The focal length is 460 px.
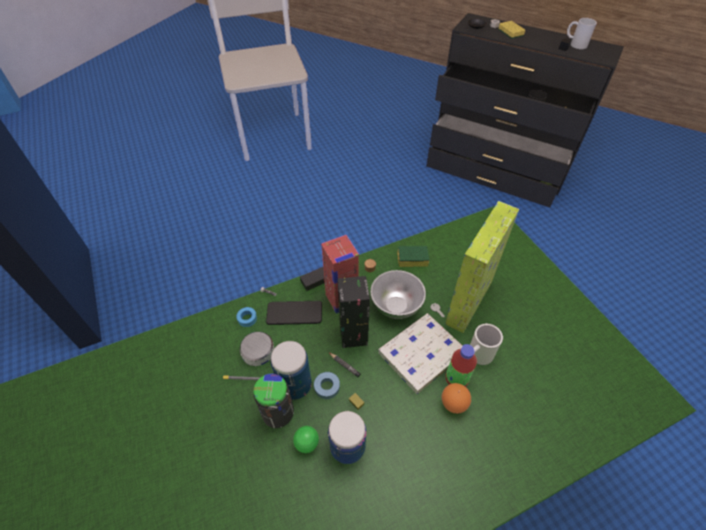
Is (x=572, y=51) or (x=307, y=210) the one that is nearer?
(x=572, y=51)

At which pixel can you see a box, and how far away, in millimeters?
(480,264), 1021 millimeters

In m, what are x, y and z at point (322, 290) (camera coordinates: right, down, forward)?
(-0.088, 0.072, 1.327)

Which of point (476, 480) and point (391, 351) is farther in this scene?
point (391, 351)

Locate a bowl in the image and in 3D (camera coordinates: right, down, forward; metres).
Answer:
(397, 294), at (0.127, 0.084, 1.310)

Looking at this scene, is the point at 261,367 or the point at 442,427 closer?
the point at 442,427

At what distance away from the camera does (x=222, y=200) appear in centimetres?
252.3

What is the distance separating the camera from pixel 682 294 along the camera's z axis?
2.110m

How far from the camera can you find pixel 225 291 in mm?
2134

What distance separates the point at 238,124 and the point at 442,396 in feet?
6.578

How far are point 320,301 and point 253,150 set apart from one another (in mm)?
1781

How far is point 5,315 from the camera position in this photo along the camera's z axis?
205.3 cm

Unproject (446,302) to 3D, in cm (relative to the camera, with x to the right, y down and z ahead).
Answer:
(26.5, 10.6, 129.8)

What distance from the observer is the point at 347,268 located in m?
1.145

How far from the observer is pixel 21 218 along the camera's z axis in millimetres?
1576

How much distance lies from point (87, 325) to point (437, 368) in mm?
1469

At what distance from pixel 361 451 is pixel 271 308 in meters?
0.468

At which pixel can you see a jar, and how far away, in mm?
(274, 400), 973 mm

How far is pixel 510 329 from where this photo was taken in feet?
4.071

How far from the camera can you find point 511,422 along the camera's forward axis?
1.082 m
